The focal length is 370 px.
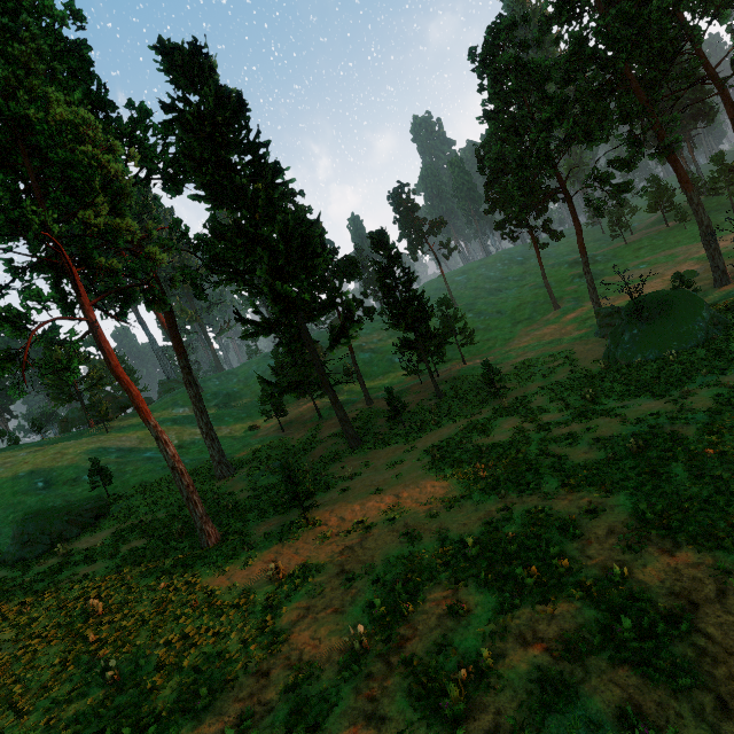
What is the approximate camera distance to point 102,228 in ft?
69.7

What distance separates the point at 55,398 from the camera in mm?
51406

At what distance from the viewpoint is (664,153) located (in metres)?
30.4

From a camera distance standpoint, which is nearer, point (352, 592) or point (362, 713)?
point (362, 713)

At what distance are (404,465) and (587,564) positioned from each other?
1322cm

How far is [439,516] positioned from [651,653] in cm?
856

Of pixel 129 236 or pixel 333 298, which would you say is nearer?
pixel 129 236

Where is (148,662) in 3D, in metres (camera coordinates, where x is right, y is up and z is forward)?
(-7.13, -9.63, 11.97)

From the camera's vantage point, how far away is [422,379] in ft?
147

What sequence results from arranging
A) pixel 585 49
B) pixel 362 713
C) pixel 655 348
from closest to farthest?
pixel 362 713
pixel 655 348
pixel 585 49

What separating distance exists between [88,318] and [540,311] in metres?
52.4

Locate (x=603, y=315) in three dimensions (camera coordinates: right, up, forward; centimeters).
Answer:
(2200, 474, 3409)

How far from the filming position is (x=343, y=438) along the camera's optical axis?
32.1 metres

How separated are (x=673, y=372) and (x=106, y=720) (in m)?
29.2

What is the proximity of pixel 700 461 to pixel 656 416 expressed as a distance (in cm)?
403

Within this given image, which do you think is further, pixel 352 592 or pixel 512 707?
pixel 352 592

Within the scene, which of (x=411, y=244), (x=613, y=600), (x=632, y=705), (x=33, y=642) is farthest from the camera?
(x=411, y=244)

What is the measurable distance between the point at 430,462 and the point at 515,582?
10822 millimetres

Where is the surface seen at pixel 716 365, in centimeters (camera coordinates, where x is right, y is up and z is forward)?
(1885, 9, 1981)

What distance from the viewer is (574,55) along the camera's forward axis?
108 feet

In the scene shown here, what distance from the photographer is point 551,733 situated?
6977 millimetres

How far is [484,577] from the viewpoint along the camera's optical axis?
11227 mm

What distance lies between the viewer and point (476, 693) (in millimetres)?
8070
